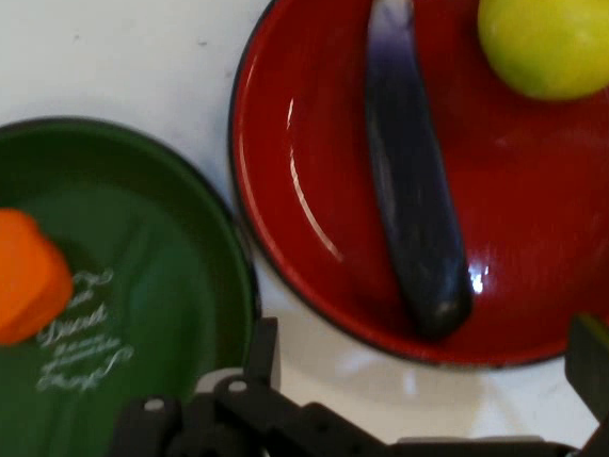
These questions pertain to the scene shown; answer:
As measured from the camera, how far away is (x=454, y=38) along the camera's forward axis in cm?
36.8

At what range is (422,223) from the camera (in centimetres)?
30.9

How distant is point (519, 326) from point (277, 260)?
0.13 m

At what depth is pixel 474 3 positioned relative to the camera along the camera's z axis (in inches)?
14.54

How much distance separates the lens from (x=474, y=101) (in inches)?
14.25

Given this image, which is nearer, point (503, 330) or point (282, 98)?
point (503, 330)

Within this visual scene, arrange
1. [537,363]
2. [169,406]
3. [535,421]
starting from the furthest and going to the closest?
1. [535,421]
2. [537,363]
3. [169,406]

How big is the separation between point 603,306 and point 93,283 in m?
0.27

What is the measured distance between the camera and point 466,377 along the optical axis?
339 mm

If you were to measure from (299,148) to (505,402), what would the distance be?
173 mm

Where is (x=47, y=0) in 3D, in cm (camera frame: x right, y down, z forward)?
(-15.7, -14.0, 39.7)

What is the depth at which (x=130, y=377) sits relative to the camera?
1.151 ft

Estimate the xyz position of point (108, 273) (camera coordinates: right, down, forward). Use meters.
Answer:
(-0.110, 0.025, 0.362)

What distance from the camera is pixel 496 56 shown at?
326mm

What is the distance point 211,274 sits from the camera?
1.141ft

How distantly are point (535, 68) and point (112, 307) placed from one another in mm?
253

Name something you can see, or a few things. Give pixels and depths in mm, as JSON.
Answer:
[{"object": "green plate", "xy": [173, 321], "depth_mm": 354}, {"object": "yellow-green apple", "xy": [558, 27], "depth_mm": 295}]

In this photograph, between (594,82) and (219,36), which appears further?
(219,36)
